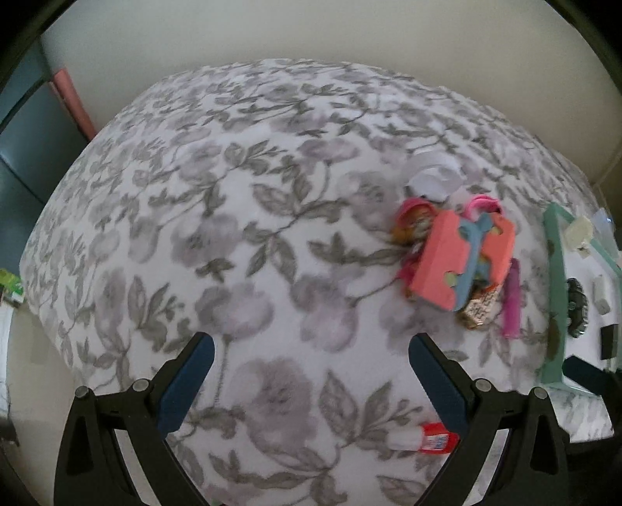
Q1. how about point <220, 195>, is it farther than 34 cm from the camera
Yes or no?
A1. no

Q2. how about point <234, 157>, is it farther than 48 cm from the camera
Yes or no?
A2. no

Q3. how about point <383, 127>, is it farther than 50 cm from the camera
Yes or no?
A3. no

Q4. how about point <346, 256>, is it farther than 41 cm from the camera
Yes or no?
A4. no

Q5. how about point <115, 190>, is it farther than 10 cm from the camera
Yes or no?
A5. yes

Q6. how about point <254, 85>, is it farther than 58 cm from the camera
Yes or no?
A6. no

